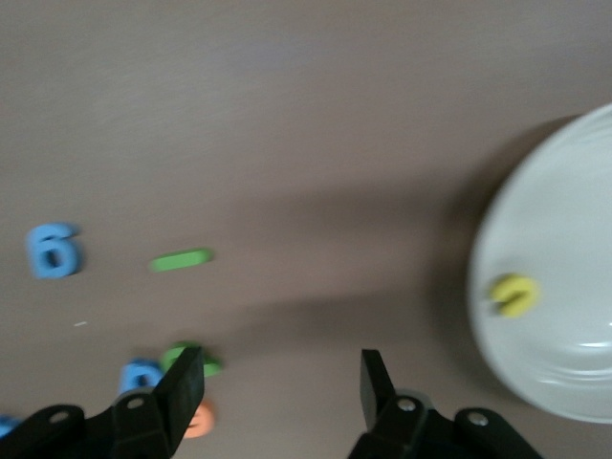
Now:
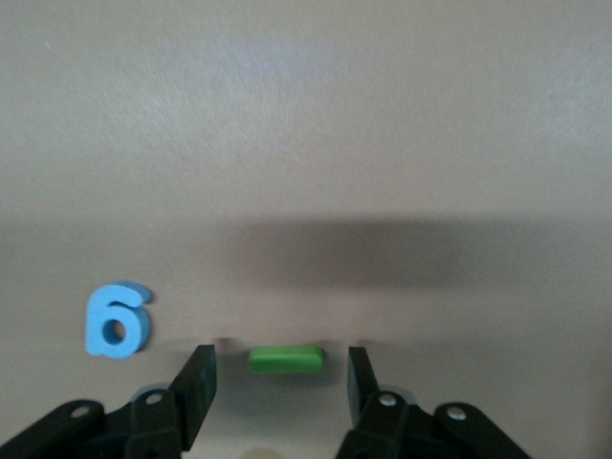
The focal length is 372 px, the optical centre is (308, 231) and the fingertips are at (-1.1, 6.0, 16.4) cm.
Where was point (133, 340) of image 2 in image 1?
[69, 265]
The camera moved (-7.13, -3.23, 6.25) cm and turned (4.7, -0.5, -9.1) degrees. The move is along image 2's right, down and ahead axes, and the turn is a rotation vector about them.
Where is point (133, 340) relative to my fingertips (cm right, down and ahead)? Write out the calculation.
Match in image 1: (69, 265)
Lens distortion: small
Corrected for the turn = (69, 265) rotated by (-4.7, 0.5, 9.1) degrees = (67, 257)
Shift in y = 257 − 340 = -83 px
Pixels from centre = 257 − 231 = 26 px
Depth = (focal length × move down − pixels from centre × move ahead) / shift = (372 × (-3.23) − 26 × 6.25) / (-83) = (-1201.56 − 162.5) / (-83) = -1364.06 / (-83) = 16.4 cm
Right of the camera = (x − centre x) × depth / focal length = (133 − 308) × 16.4 / 372 = -7.7 cm
Down from the camera = (y − centre y) × depth / focal length = (340 − 231) × 16.4 / 372 = 4.8 cm
From the fingertips = (right, down, depth) − fingertips = (-7.7, 4.8, 16.4) − (-1.1, 6.0, 16.4) = (-6.6, -1.2, 0.0) cm
Between the fingers? no
